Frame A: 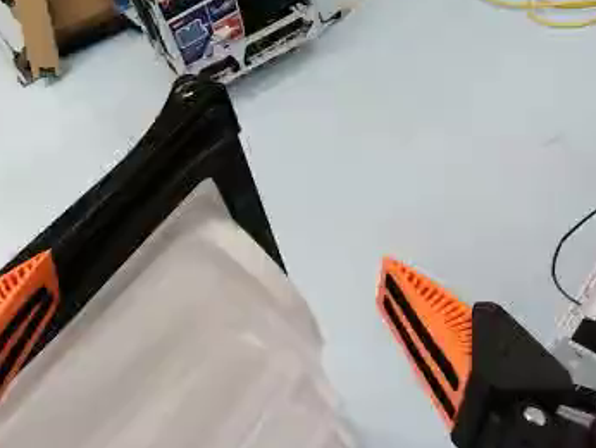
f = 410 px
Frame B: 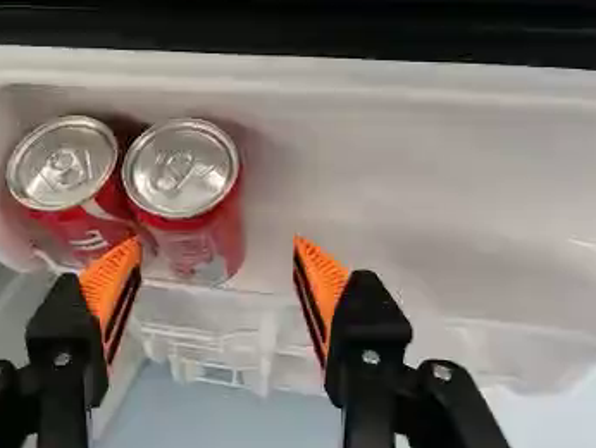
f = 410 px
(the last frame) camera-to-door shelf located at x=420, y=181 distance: 0.23 m
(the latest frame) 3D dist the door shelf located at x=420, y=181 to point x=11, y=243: 0.22 m
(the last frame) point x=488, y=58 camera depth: 0.16 m
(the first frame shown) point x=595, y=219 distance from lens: 1.07 m
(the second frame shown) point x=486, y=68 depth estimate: 0.16 m
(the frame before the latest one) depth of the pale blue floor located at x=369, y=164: 1.22 m
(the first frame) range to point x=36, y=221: 1.27 m
